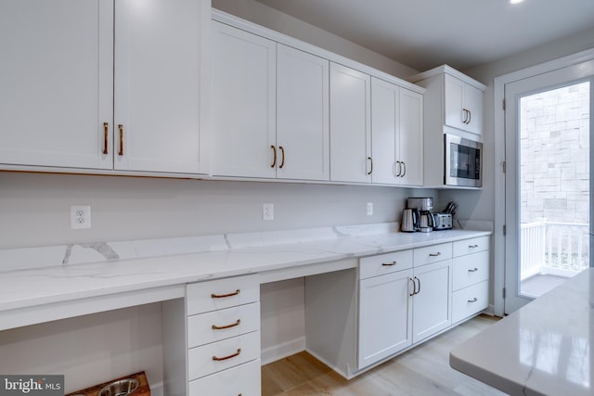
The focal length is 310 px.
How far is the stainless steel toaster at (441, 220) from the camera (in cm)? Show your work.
Endpoints: (433, 221), (452, 221)
True size ≈ 19.5 cm
Apparent size = 452 − 433 = 19 px
Distance from the camera = focal length × true size ÷ apparent size = 310 × 19.5 ÷ 19 = 318.2 cm
